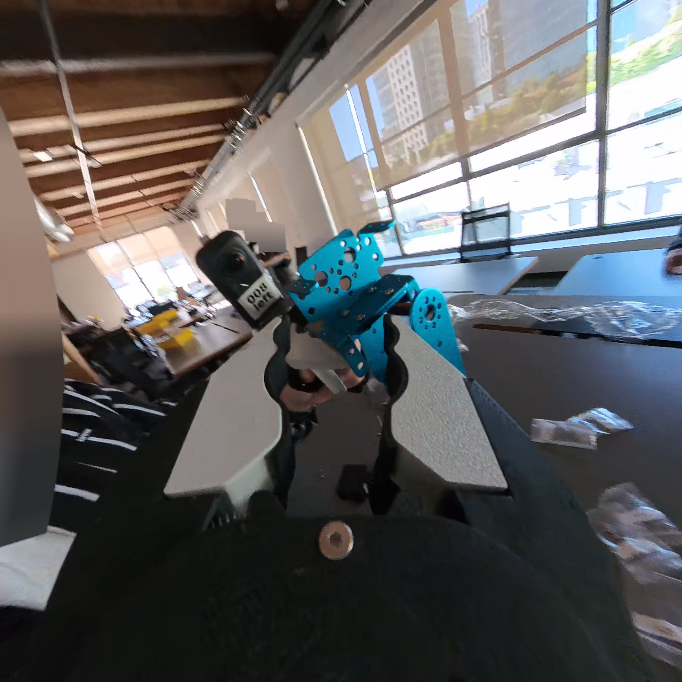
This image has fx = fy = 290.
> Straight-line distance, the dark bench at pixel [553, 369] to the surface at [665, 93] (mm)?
I get 3296 mm.
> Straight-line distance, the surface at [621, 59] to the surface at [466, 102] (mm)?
I get 1224 mm.
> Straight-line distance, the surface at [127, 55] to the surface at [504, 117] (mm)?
I get 3505 mm.
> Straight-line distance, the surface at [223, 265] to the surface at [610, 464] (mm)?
I get 454 mm.
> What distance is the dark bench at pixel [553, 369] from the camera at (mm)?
I'd say 470 mm.
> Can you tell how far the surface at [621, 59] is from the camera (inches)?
Around 87.2 in.
